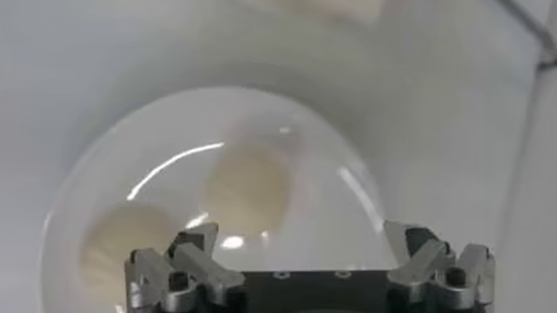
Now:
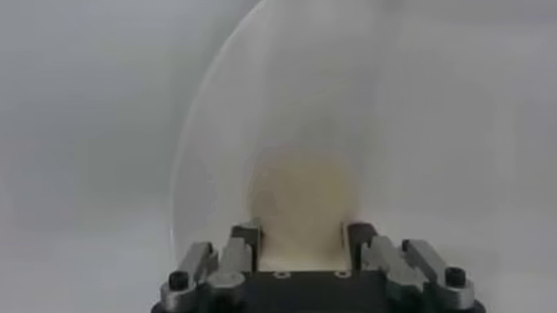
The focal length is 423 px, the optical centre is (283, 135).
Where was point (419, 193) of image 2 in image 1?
[218, 245]
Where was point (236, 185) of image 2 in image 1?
[94, 223]
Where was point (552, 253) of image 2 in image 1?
hidden
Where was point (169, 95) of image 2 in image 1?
[59, 156]
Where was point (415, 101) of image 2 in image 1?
[225, 186]
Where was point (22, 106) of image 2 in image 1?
out of view
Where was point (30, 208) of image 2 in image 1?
out of view
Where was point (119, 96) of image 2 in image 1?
[23, 151]
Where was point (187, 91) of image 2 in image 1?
[72, 155]
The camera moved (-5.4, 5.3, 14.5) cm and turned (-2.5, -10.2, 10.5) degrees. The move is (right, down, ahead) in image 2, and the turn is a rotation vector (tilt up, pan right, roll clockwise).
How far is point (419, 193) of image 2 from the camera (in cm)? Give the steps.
In image 1: (218, 245)
Lens distortion: small
With the camera's turn undone = (218, 245) rotated by (2.5, 10.2, -10.5) degrees = (313, 228)
Parallax in x = 313 - 419 = -106 px
Pixels from centre = 313 - 283 = 30 px
Depth = (focal length · move right - pixels from centre · move ahead) / parallax = (423 · (-5.4) - 30 · 14.5) / (-106) = (-2284.2 - 435) / (-106) = -2719.2 / (-106) = 25.7 cm
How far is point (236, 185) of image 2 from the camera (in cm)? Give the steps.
In image 1: (94, 223)
Lens distortion: small
With the camera's turn undone = (94, 223) rotated by (2.5, 10.2, -10.5) degrees = (195, 224)
Parallax in x = 195 - 236 = -41 px
Pixels from centre = 195 - 283 = -88 px
Depth = (focal length · move right - pixels from centre · move ahead) / parallax = (423 · (-5.4) - (-88) · 14.5) / (-41) = (-2284.2 - (-1276)) / (-41) = -1008.2 / (-41) = 24.6 cm
